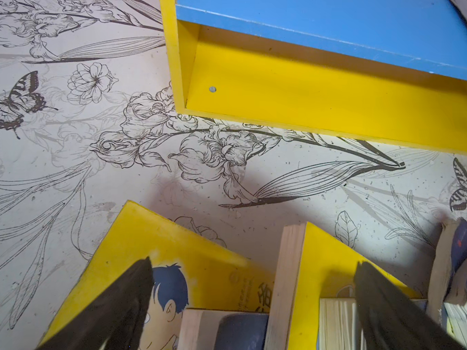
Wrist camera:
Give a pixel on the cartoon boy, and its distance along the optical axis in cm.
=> (171, 290), 18cm
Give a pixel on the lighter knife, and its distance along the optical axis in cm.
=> I can't tell, because I don't see any lighter knife.
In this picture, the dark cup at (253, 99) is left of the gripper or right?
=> I don't see the dark cup anywhere in the frame.
